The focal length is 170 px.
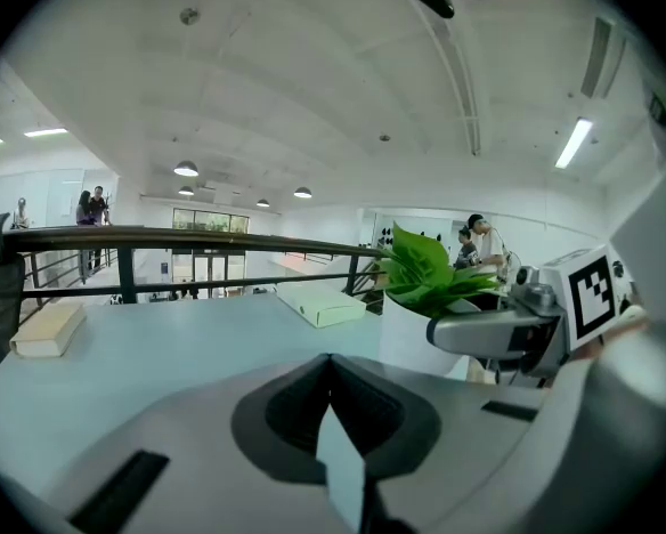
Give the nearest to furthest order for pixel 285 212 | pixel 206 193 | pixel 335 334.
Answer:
pixel 335 334 → pixel 206 193 → pixel 285 212

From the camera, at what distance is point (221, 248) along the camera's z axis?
2.169ft

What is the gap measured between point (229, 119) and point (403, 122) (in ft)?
11.792

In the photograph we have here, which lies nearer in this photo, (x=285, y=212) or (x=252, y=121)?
(x=252, y=121)

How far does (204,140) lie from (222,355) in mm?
5375

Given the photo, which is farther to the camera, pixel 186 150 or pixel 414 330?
pixel 186 150

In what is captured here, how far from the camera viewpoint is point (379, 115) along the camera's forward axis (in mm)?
2591

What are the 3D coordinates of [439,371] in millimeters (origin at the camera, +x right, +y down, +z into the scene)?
(104, 101, 137)

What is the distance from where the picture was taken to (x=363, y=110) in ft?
8.237

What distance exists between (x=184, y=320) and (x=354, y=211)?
197.69 inches

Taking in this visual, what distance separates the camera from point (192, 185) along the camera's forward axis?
4.590 meters

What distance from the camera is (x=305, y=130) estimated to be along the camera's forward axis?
330.6 centimetres

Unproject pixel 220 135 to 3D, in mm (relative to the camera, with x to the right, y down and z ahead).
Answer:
(-2699, -3242, 3103)

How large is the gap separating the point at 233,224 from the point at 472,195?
7.666 m

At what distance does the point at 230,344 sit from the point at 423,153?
4.803 metres

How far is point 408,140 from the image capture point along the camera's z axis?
3.158 meters

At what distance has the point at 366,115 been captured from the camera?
2.647 m

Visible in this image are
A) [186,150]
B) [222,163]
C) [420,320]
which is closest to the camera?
[420,320]

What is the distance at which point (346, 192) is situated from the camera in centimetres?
494.5

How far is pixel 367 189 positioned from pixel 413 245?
4.886 metres

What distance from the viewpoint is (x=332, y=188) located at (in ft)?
17.247

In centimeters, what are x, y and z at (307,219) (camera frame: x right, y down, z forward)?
(-94.9, -177.2, 623.2)

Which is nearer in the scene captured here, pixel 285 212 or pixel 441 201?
pixel 441 201
